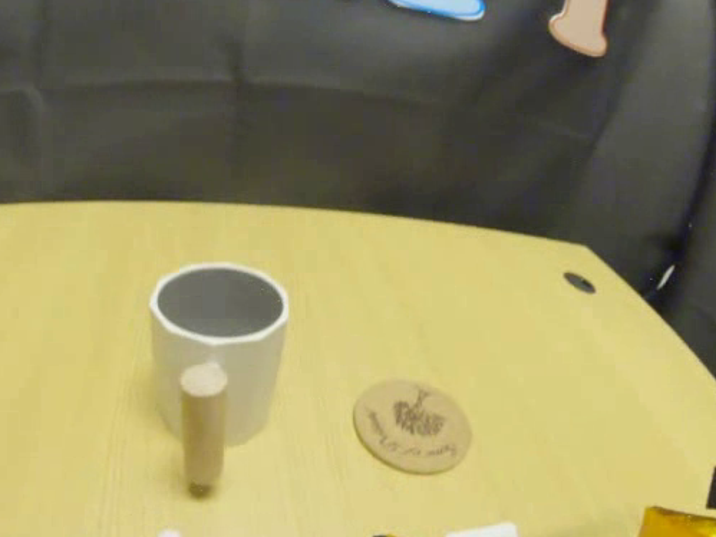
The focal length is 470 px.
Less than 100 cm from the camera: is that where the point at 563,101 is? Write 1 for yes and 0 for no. 1
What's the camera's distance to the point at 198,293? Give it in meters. ~0.278 m.
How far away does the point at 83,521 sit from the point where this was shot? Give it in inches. ~6.9 in.
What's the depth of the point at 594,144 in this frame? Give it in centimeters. ~74.1 cm.
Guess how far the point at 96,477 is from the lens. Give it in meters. ~0.204 m.
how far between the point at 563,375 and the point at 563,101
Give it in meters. ~0.544 m.
